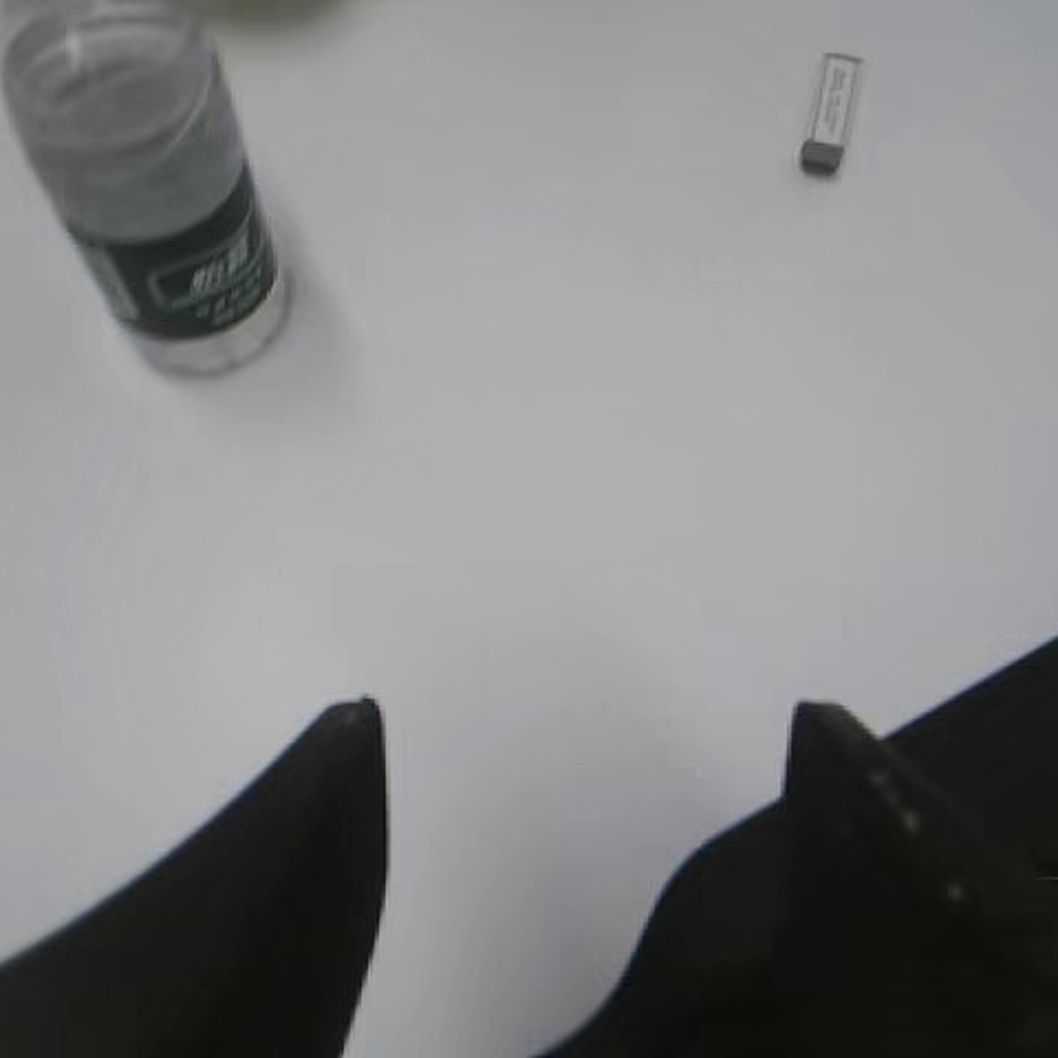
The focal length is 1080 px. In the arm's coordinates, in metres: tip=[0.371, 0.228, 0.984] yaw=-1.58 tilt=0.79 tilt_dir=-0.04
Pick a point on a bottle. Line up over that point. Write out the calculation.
Bottle: at (111, 82)
Where the gripper would land: (547, 915)
Gap right in the picture: about -0.116 m
Gap up in the picture: about 0.191 m
Picture right, in the arm's axes = (cos(yaw), sin(yaw)) = (cos(-1.58), sin(-1.58)) = (-0.009, -1.000)
Picture up, in the arm's axes = (-sin(yaw), cos(yaw)) = (1.000, -0.009)
Move = gap right * picture right + gap up * picture up = -0.116 * (-0.009, -1.000) + 0.191 * (1.000, -0.009) = (0.192, 0.114) m
Target = tip + move = (0.371, 0.228) + (0.192, 0.114) = (0.563, 0.342) m
Distance to move = sqrt(0.192^2 + 0.114^2) = 0.223 m
Already lined up (within 0.02 m)? 0.223 >= 0.02, so no
